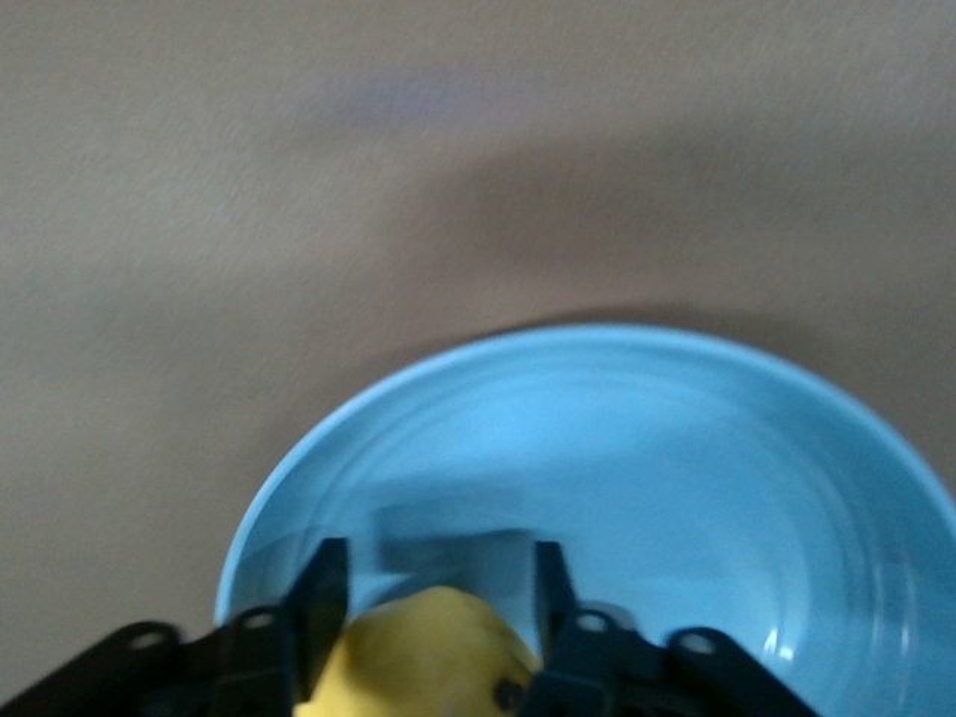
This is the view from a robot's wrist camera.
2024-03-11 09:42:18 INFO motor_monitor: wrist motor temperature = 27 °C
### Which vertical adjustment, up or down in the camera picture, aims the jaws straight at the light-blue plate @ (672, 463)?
up

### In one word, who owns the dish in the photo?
Unknown

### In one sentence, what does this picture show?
A black two-fingered gripper is around a rounded yellow object over a shiny light-blue dish on a plain brownish-grey surface.

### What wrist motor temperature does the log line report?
The log line reports a wrist motor temperature of 27 °C.

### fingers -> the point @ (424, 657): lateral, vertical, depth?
left 3 millimetres, down 8 millimetres, back 28 millimetres

